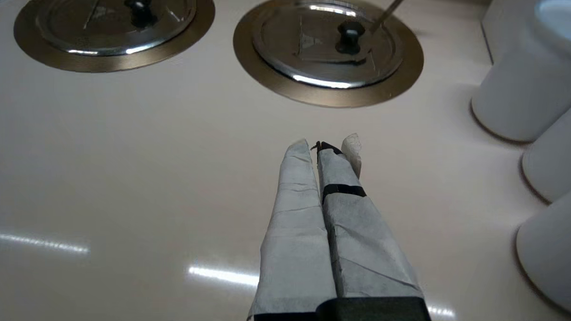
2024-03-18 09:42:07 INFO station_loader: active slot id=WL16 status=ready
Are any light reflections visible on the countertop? Yes, bright streaks of light reflect off the glossy countertop.
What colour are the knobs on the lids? The knobs are black.
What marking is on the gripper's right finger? It has a dark band across it.
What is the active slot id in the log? The active slot id is WL16.
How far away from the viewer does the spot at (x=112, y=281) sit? 27cm
